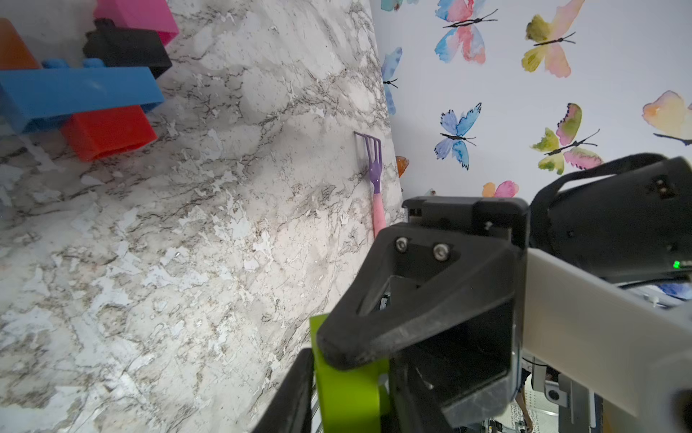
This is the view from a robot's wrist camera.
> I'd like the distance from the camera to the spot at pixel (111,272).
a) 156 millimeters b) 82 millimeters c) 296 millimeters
a) 156 millimeters
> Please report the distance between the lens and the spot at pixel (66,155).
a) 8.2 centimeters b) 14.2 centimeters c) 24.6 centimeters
b) 14.2 centimeters
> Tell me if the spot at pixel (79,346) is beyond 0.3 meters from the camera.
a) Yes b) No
b) No
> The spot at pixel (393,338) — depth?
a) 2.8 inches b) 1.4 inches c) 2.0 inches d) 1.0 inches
a) 2.8 inches
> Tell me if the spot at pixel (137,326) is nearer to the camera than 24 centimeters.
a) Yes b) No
a) Yes
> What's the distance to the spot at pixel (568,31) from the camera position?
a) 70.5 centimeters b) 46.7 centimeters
b) 46.7 centimeters
